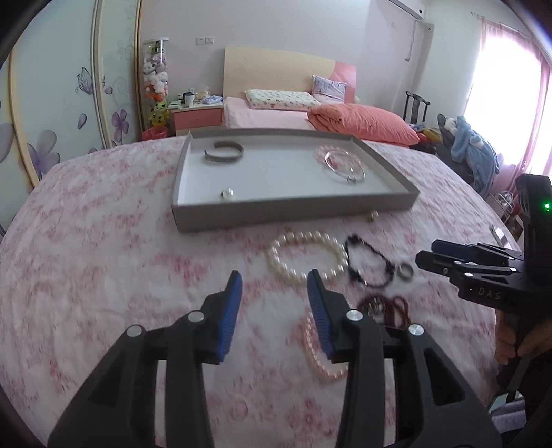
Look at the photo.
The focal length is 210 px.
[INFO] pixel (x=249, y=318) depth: 15 cm
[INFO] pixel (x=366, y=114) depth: 115 cm
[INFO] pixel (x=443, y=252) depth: 18 cm
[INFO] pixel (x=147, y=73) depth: 127 cm
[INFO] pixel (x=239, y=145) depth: 34 cm
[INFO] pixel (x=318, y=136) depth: 38 cm
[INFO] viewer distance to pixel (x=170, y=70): 148 cm
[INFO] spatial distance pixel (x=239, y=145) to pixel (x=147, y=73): 189 cm
